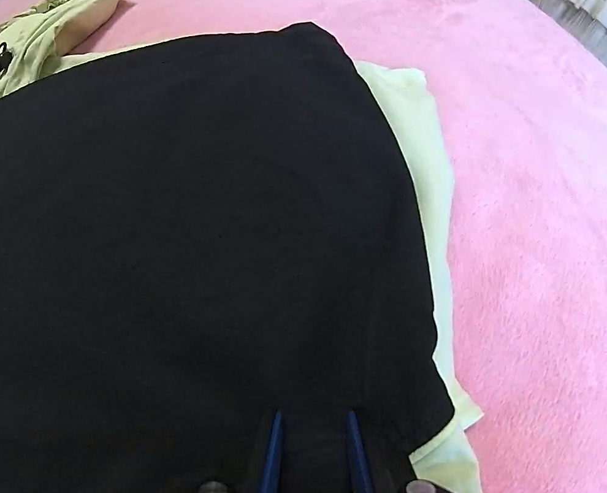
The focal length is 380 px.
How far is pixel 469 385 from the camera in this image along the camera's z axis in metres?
0.111

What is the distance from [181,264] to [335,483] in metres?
0.086

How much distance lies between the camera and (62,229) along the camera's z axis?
0.126 metres

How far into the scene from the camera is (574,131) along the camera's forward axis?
7.61 inches

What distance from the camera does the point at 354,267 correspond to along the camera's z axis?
0.414 feet

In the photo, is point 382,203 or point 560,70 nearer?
point 382,203

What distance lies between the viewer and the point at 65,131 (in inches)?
5.70

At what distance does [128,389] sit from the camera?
10.3 cm

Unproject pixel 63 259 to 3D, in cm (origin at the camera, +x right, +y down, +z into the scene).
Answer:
(-9.0, 0.0, 12.1)

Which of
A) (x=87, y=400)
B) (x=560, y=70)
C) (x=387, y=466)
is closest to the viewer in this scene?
(x=387, y=466)

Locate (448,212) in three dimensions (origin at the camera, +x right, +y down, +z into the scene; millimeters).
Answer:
(59, -16, 146)

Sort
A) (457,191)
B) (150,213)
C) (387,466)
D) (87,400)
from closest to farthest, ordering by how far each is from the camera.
1. (387,466)
2. (87,400)
3. (150,213)
4. (457,191)

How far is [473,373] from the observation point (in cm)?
11.3

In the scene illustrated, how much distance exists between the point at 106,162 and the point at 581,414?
211 mm

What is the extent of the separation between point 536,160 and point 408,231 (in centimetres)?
10.0

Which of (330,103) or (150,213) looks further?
(330,103)

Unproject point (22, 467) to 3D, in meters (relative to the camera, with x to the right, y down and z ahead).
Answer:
(-0.102, 0.071, 0.088)

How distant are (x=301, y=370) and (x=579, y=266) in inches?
5.15

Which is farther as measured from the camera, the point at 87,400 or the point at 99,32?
the point at 99,32

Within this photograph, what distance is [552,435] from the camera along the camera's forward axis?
9.8 cm

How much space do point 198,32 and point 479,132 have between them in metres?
0.205

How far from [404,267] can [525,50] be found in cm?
27.6

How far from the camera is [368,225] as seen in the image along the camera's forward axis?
13.4cm
